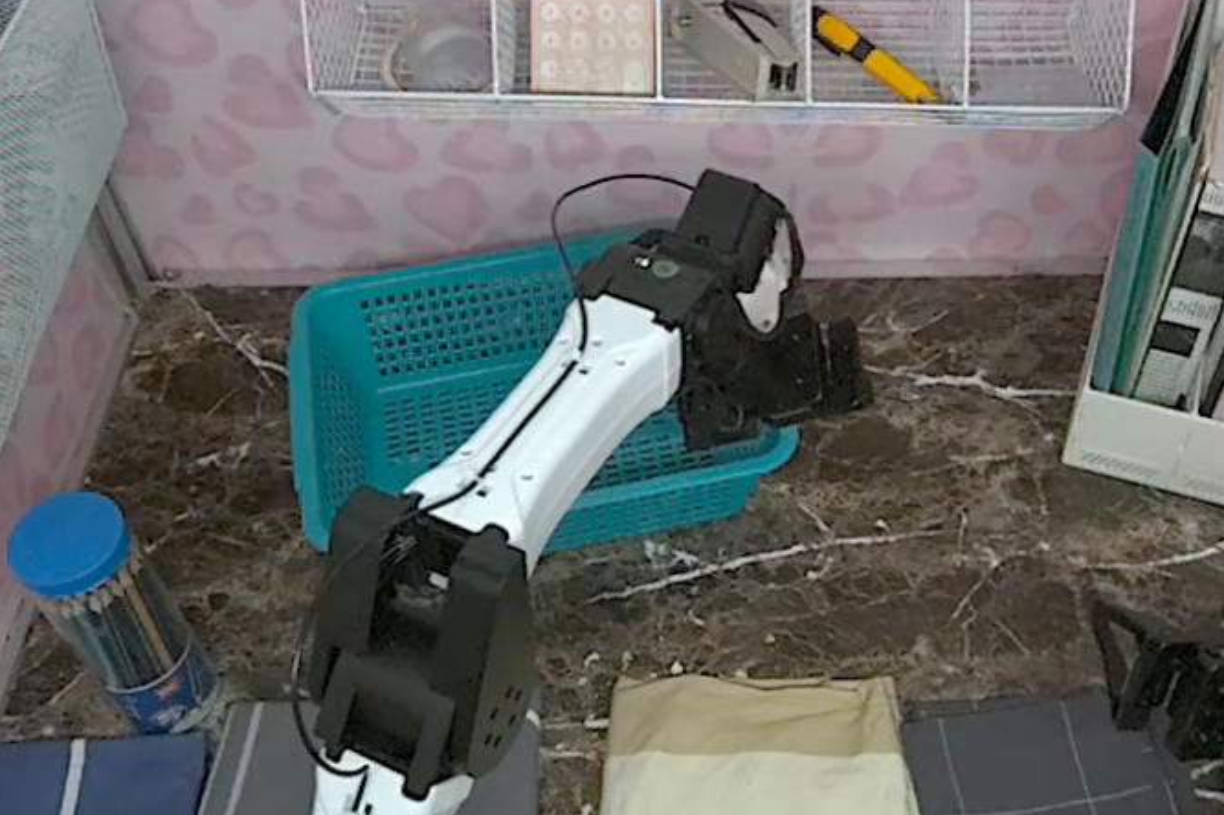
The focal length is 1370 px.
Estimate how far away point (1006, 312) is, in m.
1.21
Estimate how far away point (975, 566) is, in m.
1.04
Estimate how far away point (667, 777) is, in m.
0.92
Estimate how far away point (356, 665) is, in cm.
64.6
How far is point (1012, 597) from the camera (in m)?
1.02
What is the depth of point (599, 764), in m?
0.93
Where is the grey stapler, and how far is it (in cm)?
(751, 59), 91.0 cm
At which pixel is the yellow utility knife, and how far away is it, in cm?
(900, 81), 98.9 cm
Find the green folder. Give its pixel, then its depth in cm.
(1162, 188), 89.4 cm
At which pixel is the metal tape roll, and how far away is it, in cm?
(454, 65), 98.7 cm
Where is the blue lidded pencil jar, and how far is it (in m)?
(76, 555), 0.807 m
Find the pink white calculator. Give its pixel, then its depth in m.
(591, 35), 0.968 m
